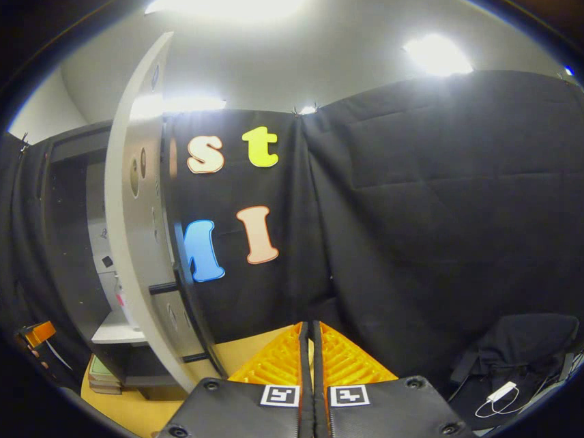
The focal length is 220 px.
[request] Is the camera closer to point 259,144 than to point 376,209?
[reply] no
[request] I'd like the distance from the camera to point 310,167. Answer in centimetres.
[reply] It's roughly 116.2 centimeters from the lens.
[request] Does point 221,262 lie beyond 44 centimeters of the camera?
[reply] yes
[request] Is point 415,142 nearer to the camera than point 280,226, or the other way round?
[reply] Pretty sure it's point 415,142.
